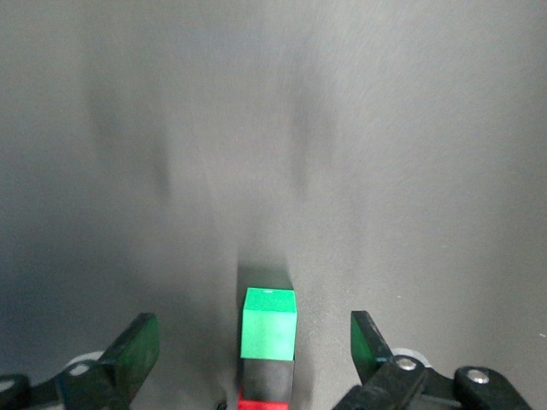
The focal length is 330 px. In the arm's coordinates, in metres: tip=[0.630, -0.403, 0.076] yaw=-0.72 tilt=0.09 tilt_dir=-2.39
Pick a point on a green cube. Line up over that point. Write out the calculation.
Green cube: at (268, 328)
Going straight down, the gripper lands at: (263, 273)
Error right in the image ≈ 0.005 m
Error up in the image ≈ -0.021 m
Image right, in the arm's axes = (cos(yaw), sin(yaw)) = (cos(-0.72), sin(-0.72)) = (0.752, -0.659)
Image up, in the arm's axes = (-sin(yaw), cos(yaw)) = (0.659, 0.752)
Move = error right × image right + error up × image up = 0.005 × (0.752, -0.659) + (-0.021) × (0.659, 0.752) = (-0.010, -0.019) m
New position = tip + move = (0.630, -0.403) + (-0.010, -0.019) = (0.620, -0.422) m
Length of the move = √((-0.010)² + (-0.019)²) = 0.021 m
Lined up already (within 0.02 m)? 0.021 ≥ 0.02, so no
